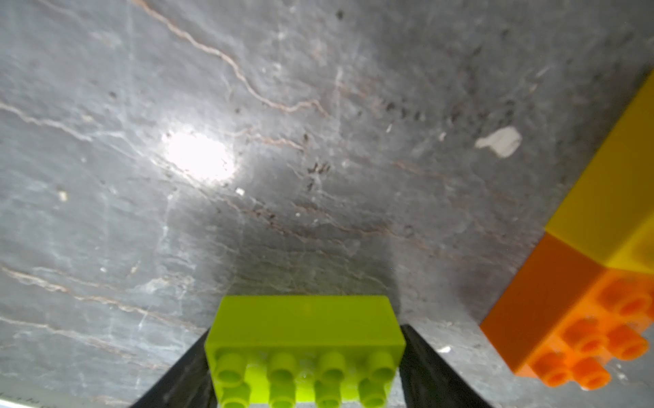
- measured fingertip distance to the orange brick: 86 millimeters
